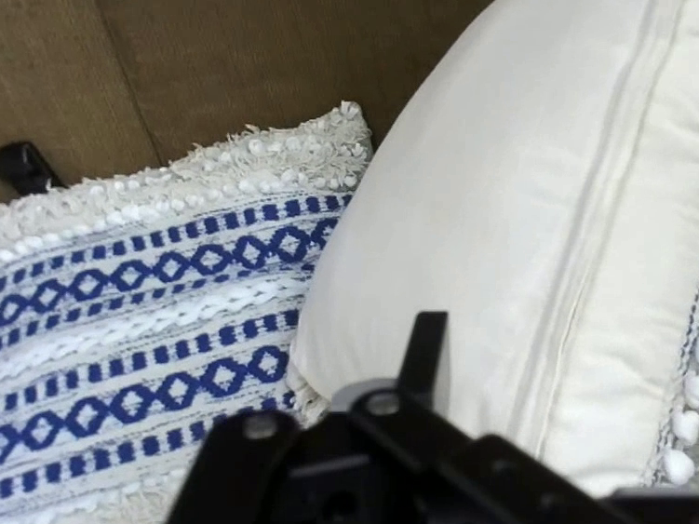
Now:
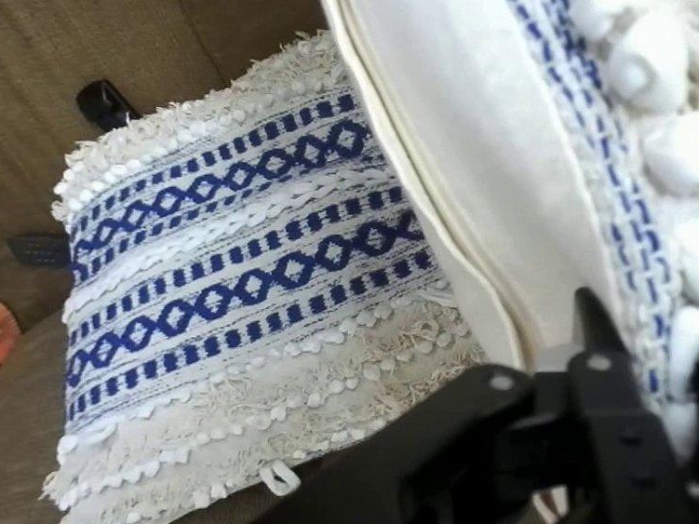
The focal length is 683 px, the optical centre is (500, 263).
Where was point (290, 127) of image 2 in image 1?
[232, 225]
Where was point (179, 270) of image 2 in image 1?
[95, 364]
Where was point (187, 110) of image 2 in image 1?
[120, 190]
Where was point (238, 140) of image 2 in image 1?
[173, 229]
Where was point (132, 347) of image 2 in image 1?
[33, 445]
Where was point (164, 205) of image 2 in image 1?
[83, 288]
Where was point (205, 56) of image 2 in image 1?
[144, 132]
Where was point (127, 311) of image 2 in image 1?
[30, 403]
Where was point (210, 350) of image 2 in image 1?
[124, 456]
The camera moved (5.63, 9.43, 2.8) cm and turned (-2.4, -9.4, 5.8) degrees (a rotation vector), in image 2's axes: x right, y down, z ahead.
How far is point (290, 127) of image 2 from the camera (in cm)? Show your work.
Same point in image 1: (232, 225)
Lens distortion: small
Without the rotation = (232, 225) rotated by (2.4, 9.4, -5.8) degrees = (350, 219)
Disparity in y = 219 − 127 = 92 px
Pixels from centre = 219 − 263 = -44 px
Depth = (focal length × move down − pixels from centre × move ahead) ÷ disparity = (683 × 9.43 − (-44) × 2.8) ÷ 92 = (6440.69 − (-123.2)) ÷ 92 = 6563.89 ÷ 92 = 71.3 cm
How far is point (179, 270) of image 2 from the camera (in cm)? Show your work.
Same point in image 1: (95, 364)
Lens distortion: small
Without the rotation = (95, 364) rotated by (2.4, 9.4, -5.8) degrees = (245, 360)
Disparity in y = 360 − 270 = 90 px
Pixels from centre = 360 − 263 = 97 px
Depth = (focal length × move down − pixels from centre × move ahead) ÷ disparity = (683 × 9.43 − 97 × 2.8) ÷ 90 = (6440.69 − 271.6) ÷ 90 = 6169.09 ÷ 90 = 68.5 cm
